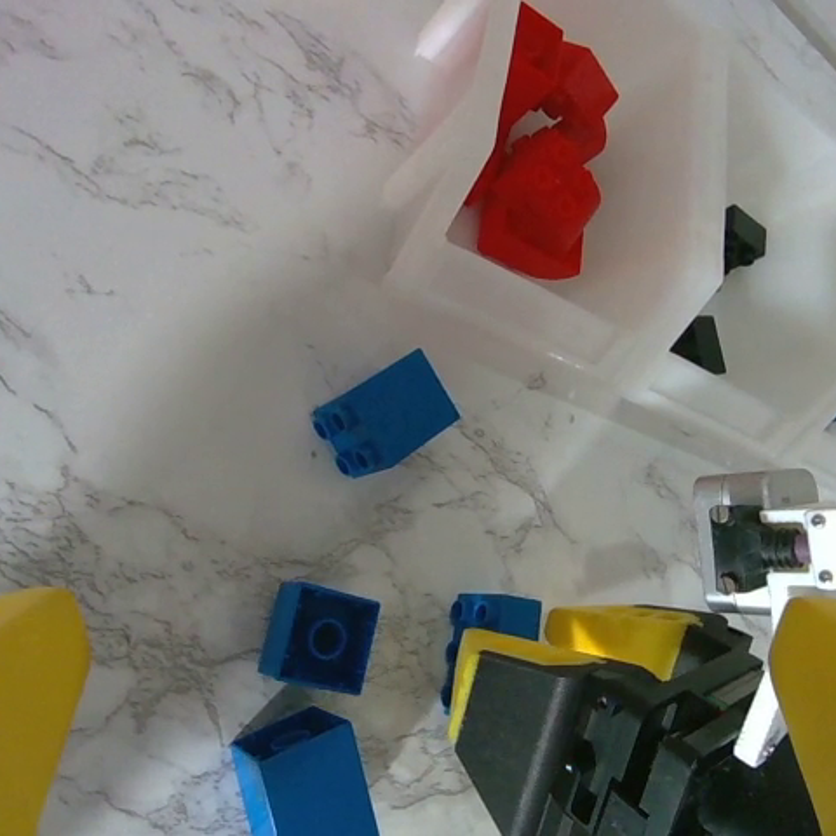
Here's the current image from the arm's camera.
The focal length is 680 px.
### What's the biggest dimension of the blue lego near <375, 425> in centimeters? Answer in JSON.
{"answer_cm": 4.7}

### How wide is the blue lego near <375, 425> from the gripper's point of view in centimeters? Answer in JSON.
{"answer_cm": 3.1}

